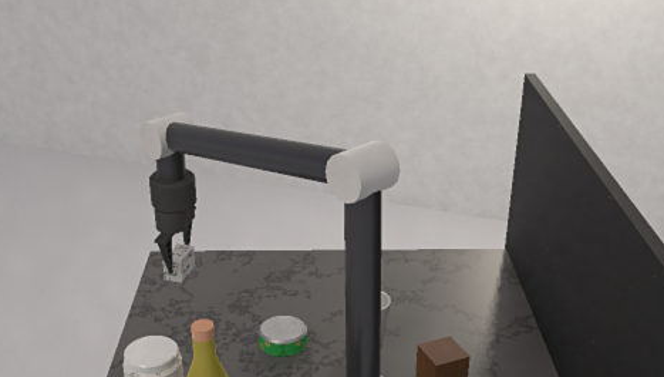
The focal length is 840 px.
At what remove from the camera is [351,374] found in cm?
111.7

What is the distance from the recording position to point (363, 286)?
105.5 cm

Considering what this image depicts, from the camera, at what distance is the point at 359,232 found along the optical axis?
3.366ft

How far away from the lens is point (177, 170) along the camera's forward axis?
1.34 metres

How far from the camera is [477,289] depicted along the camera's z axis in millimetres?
1641

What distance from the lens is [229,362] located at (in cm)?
142.6

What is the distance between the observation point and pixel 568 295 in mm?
1345

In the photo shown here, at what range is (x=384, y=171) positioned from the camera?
1.00m

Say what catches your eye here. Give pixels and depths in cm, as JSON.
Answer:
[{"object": "block", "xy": [442, 366], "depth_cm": 132.4}, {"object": "box", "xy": [181, 262], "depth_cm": 140.8}]
